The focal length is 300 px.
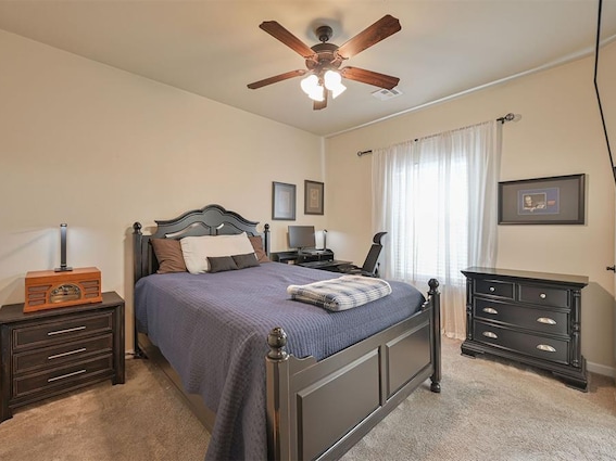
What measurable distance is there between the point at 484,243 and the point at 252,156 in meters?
2.94

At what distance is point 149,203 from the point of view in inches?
119

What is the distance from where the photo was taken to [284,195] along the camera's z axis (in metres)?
4.32

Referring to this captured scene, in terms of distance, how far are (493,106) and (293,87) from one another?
2.13 meters

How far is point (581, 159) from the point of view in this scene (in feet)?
9.04

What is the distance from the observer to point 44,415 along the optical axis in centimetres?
190

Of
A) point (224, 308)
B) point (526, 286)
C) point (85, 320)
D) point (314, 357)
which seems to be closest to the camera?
point (314, 357)

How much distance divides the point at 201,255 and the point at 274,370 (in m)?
2.05

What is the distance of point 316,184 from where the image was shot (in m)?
4.82

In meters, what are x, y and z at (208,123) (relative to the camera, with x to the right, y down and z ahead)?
(-1.20, -1.28, 3.48)

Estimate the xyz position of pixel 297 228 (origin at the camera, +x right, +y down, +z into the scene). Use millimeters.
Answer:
(-167, -32, 4298)

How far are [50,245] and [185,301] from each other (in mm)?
1507

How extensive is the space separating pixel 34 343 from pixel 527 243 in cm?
424

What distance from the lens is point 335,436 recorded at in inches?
57.8

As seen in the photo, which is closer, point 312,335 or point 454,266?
point 312,335

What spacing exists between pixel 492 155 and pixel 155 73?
3.54 metres

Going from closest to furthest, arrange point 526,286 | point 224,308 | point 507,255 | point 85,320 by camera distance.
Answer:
point 224,308 → point 85,320 → point 526,286 → point 507,255

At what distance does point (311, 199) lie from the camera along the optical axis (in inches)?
186

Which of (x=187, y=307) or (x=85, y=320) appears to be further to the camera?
(x=85, y=320)

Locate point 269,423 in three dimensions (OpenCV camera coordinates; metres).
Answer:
(-0.15, 0.77, 1.18)

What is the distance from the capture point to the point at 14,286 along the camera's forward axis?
2.25m

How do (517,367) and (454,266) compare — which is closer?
(517,367)

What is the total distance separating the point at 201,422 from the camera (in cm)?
174
